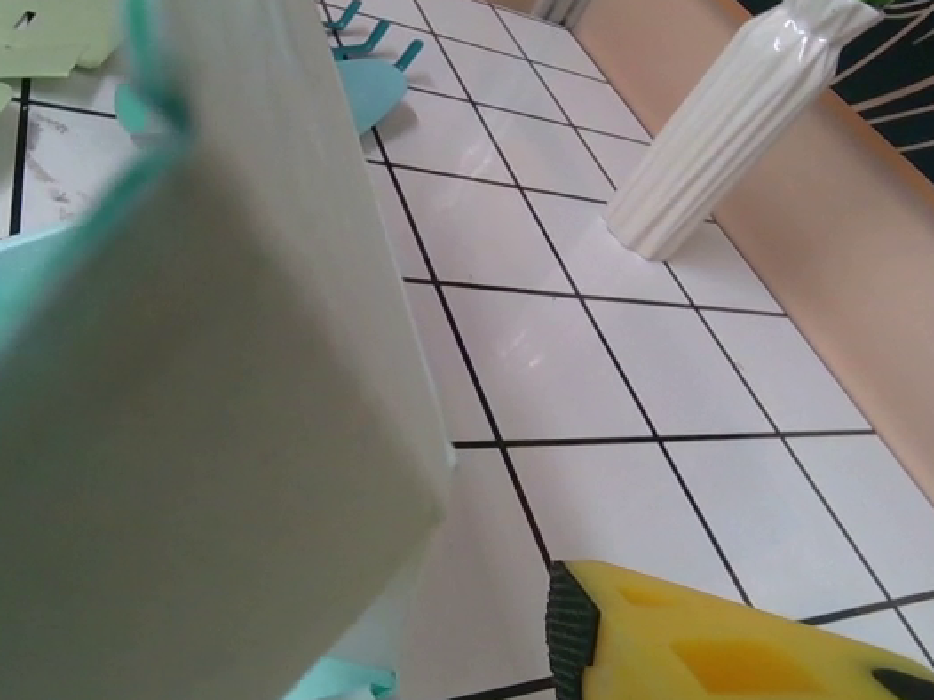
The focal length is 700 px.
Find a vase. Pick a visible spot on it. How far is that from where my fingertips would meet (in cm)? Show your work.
Where the fingertips would meet: at (400, 605), depth ≈ 9.3 cm
Vase: at (773, 68), depth ≈ 38.4 cm
Ahead = object depth − fingertip depth = 38.4 − 9.3 = 29.1 cm
Right of the fingertips ≈ 21.3 cm
Down from the fingertips ≈ -18.8 cm
Total distance = √(ahead² + right² + down²) = √(29.1² + 21.3² + (-18.8)²) = 40.7 cm
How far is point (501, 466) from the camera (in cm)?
30.8
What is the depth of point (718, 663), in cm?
6.9
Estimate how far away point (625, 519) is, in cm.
31.7
